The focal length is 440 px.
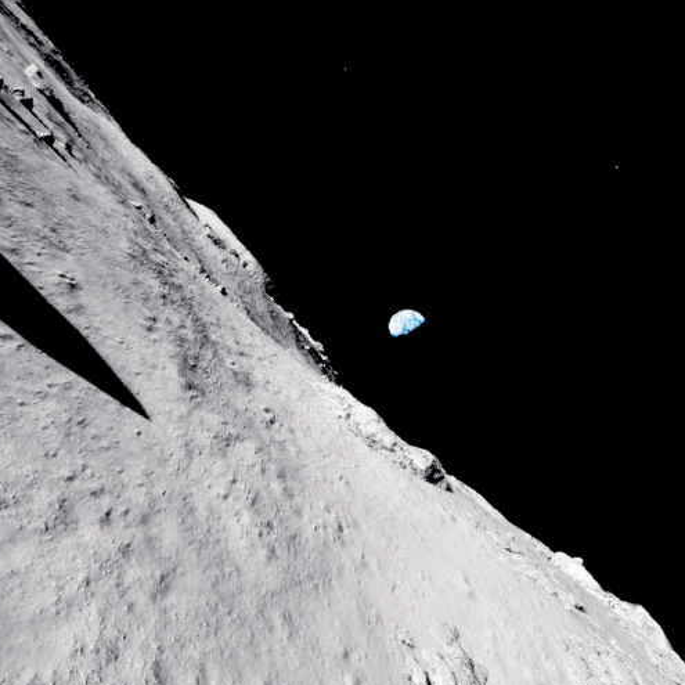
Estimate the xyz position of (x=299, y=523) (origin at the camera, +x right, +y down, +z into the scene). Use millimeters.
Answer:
(-1663, 7380, 17995)

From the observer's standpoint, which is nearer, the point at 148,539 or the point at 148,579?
the point at 148,579

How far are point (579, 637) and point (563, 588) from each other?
7.80 m

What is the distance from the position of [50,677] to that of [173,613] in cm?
305

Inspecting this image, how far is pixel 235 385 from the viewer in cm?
2585

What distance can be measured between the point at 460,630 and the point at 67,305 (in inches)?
821

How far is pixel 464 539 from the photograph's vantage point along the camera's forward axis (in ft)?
94.0

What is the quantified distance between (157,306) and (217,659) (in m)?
19.7

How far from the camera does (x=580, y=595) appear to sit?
3246 centimetres

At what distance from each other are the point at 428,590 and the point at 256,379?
54.7ft

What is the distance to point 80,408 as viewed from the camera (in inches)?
525

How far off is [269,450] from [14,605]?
1439 centimetres

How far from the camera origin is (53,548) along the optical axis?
29.7 feet

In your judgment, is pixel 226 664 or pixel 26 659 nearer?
pixel 26 659

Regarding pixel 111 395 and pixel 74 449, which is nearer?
pixel 74 449

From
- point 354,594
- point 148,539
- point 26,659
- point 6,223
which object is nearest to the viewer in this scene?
point 26,659

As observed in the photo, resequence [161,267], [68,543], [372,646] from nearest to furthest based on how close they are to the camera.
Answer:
[68,543] < [372,646] < [161,267]

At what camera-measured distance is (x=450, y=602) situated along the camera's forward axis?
2050cm

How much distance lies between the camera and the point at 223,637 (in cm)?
1044

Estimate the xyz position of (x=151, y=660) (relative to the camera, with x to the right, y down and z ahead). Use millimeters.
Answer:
(-3560, 6024, 8568)

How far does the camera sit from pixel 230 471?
17.4 m

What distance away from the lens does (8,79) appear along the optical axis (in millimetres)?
52993

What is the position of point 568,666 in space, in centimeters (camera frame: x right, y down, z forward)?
(1128, 1618, 2096)
